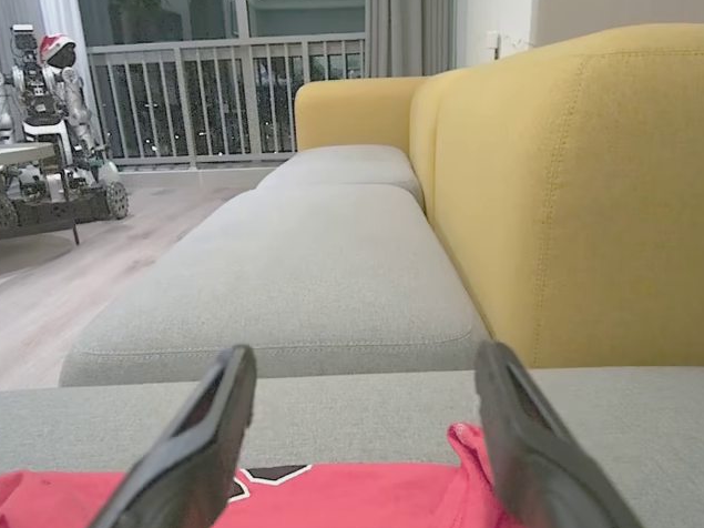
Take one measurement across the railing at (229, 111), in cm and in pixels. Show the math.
True size ≈ 82.7 cm
Edge pixels: (226, 40), (232, 161)
Size in the image = √((232 − 226)² + (161 − 40)²) = 121 px
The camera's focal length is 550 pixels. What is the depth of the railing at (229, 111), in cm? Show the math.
Depth = focal length × true size ÷ size in the image = 550 × 82.7 ÷ 121 = 375.9 cm
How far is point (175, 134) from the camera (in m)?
4.089
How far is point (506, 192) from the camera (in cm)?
68.4
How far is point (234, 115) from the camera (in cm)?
400.5
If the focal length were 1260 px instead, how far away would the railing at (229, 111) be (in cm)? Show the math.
Depth = focal length × true size ÷ size in the image = 1260 × 82.7 ÷ 121 = 861.2 cm
